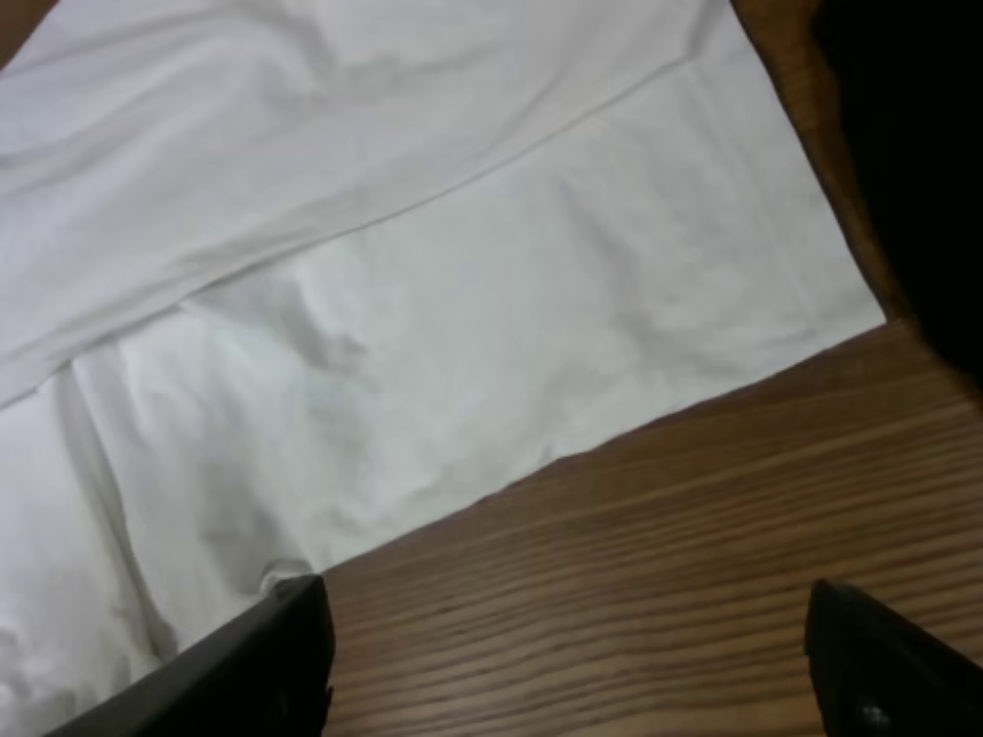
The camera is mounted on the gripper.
Q: Give the depth of the white cloth at 596,269 relative to the camera.
A: 11.2 in
